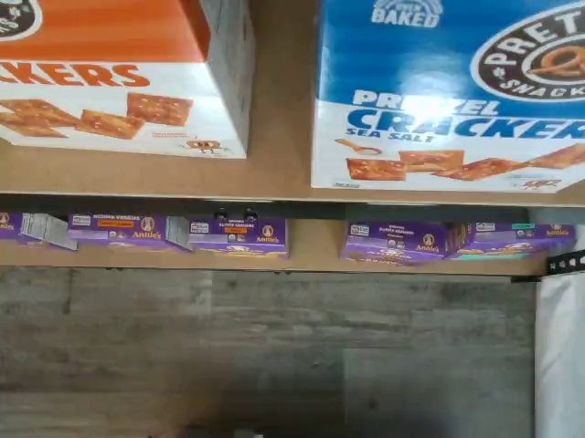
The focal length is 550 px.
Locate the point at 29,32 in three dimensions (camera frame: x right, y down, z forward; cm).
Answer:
(-8.6, -6.3, 17.7)

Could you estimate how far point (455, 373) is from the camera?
1.004m

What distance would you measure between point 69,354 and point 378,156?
92.9 cm

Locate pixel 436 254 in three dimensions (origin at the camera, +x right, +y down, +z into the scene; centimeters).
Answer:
(19.0, 3.5, 76.8)

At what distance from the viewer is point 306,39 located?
13.16 inches

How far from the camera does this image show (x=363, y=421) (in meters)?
0.997

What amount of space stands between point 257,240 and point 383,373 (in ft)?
1.312

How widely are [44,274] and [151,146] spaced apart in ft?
2.782

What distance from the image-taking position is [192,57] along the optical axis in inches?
7.58

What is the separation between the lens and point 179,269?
1.034 meters

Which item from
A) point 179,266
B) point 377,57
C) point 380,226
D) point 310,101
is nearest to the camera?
point 377,57

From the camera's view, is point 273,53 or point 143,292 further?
point 143,292

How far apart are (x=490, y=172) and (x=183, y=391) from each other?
0.853m

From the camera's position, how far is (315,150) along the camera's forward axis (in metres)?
0.254

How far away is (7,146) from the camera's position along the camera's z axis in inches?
12.92

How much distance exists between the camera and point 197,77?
20.9 cm

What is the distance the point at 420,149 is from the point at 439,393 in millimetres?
844

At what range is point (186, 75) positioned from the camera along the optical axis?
207 mm

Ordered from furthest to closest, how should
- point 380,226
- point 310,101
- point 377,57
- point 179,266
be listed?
point 179,266 → point 380,226 → point 310,101 → point 377,57

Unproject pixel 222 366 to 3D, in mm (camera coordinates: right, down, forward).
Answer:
(-143, 253, 1014)

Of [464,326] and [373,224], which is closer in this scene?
[373,224]

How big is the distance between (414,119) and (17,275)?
1.016m

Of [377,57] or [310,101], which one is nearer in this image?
[377,57]
